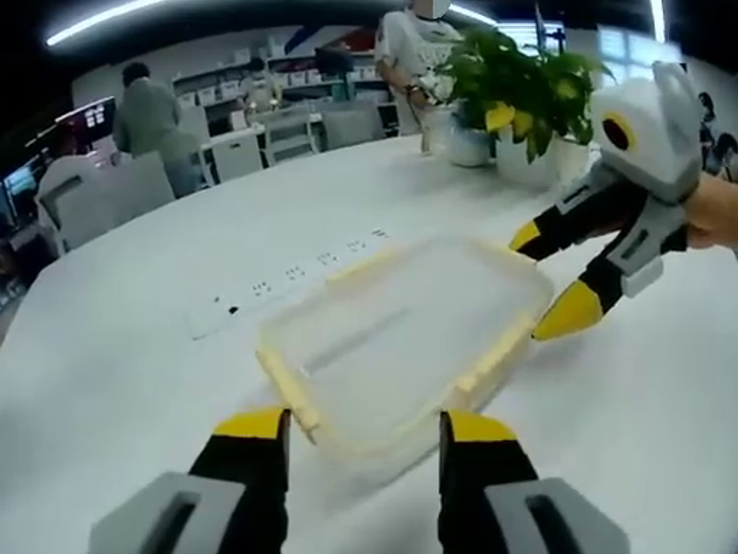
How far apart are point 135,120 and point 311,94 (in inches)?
152.67

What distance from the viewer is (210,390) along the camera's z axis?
20.7 centimetres

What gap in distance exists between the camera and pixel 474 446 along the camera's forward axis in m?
0.08

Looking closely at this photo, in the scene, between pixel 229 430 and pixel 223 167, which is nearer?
pixel 229 430

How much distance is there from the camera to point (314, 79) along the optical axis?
14.654ft

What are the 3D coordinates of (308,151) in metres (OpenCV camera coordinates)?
(-0.572, -1.184, 2.670)

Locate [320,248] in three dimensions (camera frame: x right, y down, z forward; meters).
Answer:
(-0.062, -0.036, 0.381)

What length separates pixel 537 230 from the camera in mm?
206

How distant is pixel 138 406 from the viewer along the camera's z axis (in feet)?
0.61

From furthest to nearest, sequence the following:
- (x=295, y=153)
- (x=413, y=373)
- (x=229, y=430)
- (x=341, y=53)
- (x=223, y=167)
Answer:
(x=341, y=53), (x=295, y=153), (x=223, y=167), (x=413, y=373), (x=229, y=430)

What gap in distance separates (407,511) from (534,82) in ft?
1.86

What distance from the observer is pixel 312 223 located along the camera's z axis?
1.473 ft

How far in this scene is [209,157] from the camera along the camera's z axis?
2.17m

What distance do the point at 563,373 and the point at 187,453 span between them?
0.928 feet

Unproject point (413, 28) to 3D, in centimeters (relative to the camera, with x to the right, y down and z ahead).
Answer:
(21.9, -119.0, 108.1)

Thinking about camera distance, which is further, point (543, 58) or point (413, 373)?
point (543, 58)

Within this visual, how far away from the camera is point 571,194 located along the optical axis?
193 mm

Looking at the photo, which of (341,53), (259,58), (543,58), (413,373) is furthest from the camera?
(259,58)

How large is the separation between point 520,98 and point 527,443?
0.48m

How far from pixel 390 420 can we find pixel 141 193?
1161 millimetres

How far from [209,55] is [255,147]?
305.8cm

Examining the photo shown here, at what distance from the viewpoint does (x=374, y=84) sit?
511.7 centimetres

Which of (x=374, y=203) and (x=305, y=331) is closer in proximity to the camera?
(x=305, y=331)
